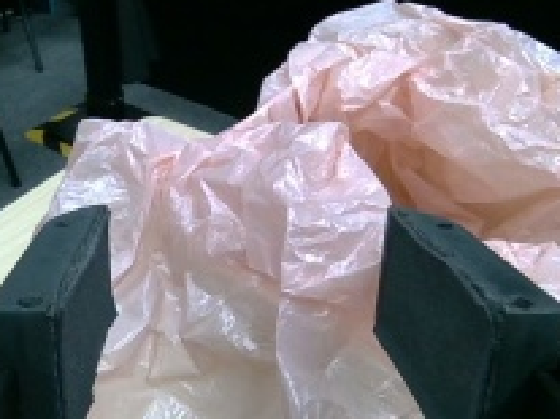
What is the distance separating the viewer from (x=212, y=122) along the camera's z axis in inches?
69.91

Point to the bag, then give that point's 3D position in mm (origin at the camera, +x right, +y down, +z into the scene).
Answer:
(504, 144), at (75, -22, 213)

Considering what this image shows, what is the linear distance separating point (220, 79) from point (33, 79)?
894mm

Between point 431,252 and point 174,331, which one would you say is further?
point 174,331

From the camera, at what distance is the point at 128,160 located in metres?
0.166

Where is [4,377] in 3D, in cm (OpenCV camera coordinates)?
(-3.4, 2.1, 6.9)

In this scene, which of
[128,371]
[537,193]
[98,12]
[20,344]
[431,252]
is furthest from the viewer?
[98,12]

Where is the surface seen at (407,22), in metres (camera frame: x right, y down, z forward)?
(0.049, -0.074, 0.245)

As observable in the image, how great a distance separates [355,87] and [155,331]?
12.0cm

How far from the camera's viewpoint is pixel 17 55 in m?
2.277

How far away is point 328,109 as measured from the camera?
219 mm

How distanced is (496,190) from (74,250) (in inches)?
6.83

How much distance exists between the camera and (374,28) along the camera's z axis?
0.803ft

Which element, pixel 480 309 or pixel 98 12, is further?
pixel 98 12

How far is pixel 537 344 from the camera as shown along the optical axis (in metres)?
0.078

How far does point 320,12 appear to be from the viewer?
4.538 ft

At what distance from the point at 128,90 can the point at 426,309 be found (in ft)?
6.336

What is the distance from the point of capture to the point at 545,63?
0.240 metres
